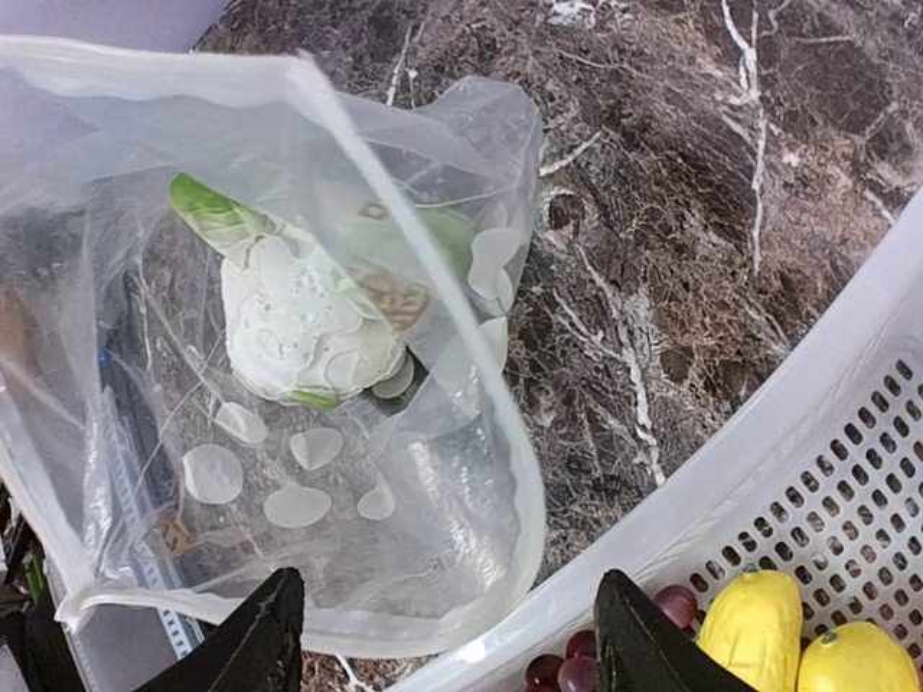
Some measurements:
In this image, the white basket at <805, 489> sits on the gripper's right.
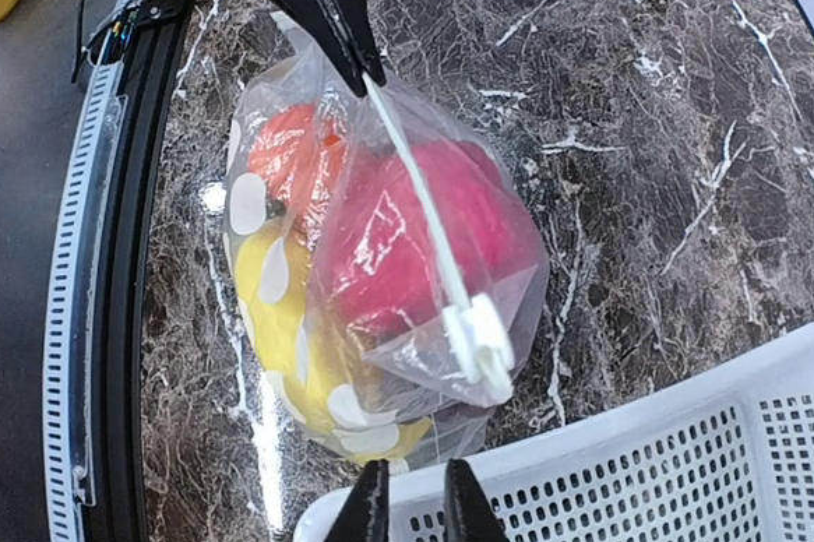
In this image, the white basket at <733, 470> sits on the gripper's right.
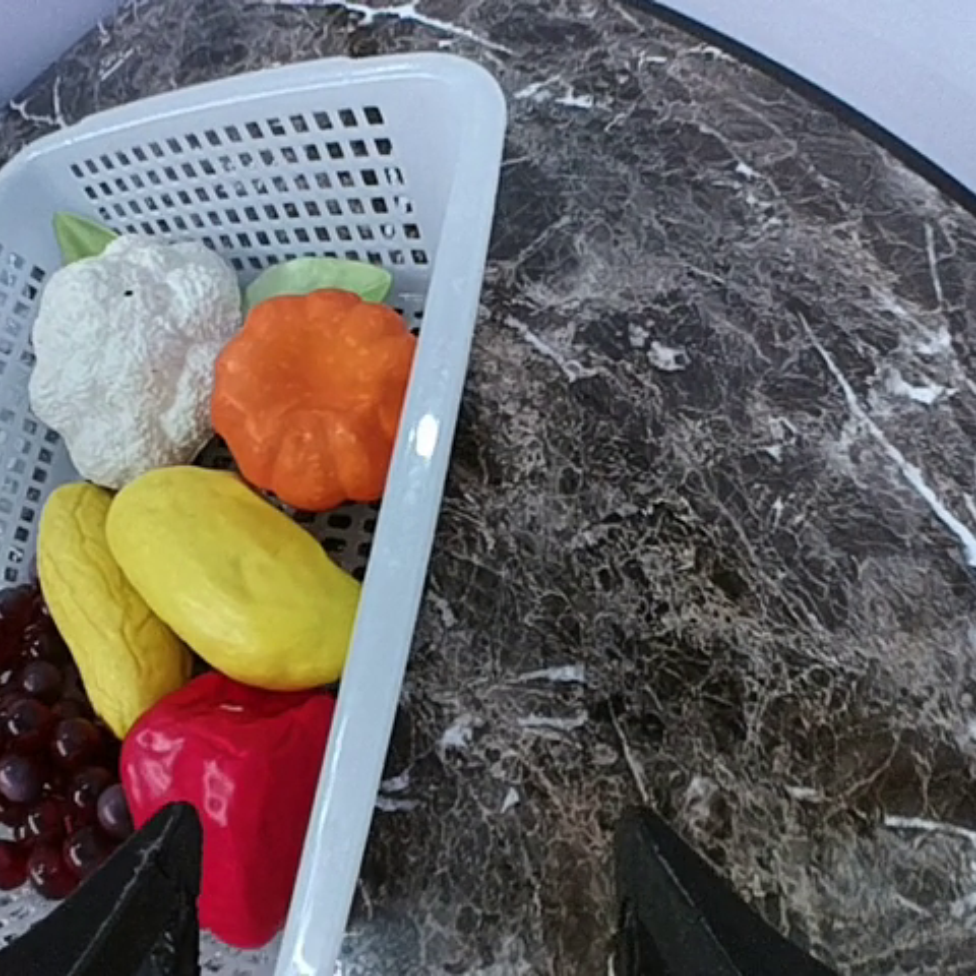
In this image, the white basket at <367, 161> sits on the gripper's left.
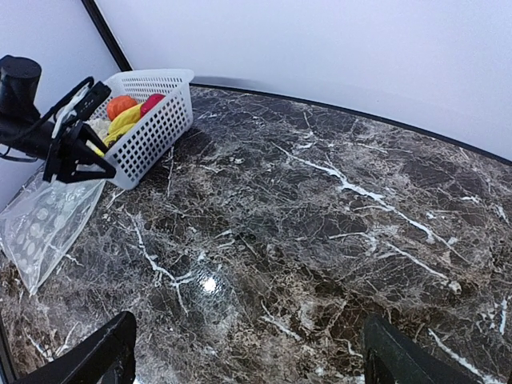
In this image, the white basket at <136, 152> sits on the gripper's left.
